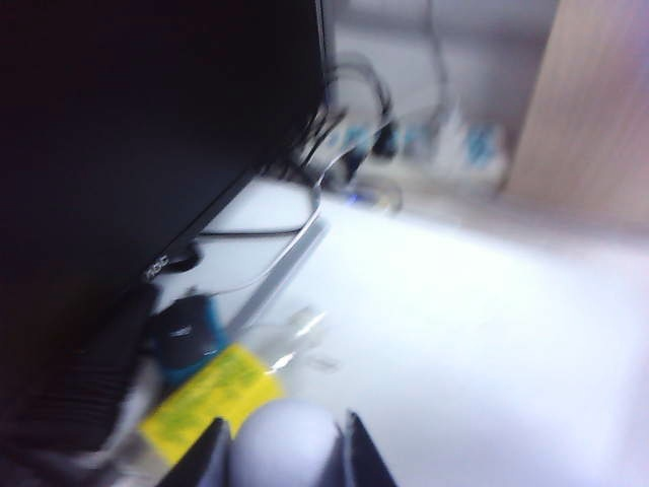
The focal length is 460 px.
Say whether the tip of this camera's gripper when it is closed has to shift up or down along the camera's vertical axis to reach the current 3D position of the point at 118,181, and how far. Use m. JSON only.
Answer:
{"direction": "up", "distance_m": 0.077}

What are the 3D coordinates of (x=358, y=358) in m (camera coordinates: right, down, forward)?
(0.022, 0.097, 0.392)

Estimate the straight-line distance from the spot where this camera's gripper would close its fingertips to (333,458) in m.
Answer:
0.011

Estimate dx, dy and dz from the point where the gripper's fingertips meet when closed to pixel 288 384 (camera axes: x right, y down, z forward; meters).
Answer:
(-0.027, 0.076, 0.283)

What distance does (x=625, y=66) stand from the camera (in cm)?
43.4

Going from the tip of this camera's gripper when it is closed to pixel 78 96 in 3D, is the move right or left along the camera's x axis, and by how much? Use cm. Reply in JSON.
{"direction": "left", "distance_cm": 12.5}

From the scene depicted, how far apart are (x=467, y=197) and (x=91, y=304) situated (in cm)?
46.4

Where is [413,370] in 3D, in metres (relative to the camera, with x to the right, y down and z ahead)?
(0.067, 0.105, 0.383)

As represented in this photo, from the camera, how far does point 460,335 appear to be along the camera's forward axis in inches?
15.93

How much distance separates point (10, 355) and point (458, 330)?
0.329 meters

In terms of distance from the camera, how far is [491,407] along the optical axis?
0.362m

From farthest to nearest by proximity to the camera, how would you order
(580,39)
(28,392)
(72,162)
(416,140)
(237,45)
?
(416,140) > (580,39) > (237,45) > (28,392) > (72,162)

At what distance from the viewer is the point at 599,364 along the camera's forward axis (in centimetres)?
38.4

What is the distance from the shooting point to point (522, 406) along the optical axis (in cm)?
36.2

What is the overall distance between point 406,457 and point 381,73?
0.530m

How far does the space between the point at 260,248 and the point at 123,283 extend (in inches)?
6.63

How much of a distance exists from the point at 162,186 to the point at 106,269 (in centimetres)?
6.7

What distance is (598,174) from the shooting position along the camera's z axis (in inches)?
20.49

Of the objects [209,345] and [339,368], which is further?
[339,368]

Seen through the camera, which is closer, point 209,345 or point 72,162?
point 72,162

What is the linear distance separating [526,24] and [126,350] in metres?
0.568

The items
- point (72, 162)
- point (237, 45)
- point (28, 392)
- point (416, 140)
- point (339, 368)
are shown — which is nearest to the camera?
point (72, 162)

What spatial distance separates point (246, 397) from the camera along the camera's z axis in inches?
12.38

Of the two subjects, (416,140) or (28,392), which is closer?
(28,392)

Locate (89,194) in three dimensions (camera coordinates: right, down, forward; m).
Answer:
(-0.142, -0.030, 0.271)

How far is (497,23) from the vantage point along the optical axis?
0.577 meters

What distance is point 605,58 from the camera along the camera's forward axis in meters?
0.437
